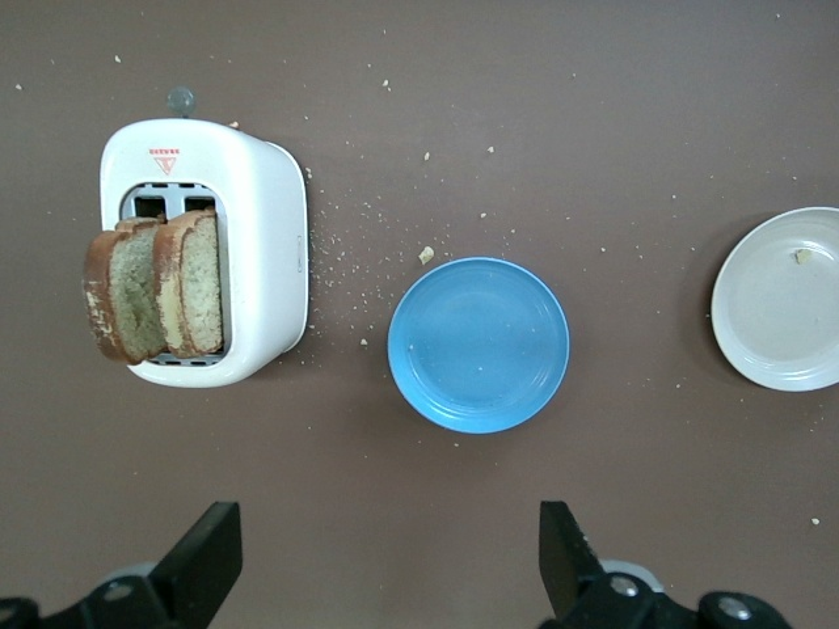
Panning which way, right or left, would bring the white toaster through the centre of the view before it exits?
left
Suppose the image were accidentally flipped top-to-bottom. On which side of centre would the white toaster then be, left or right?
left
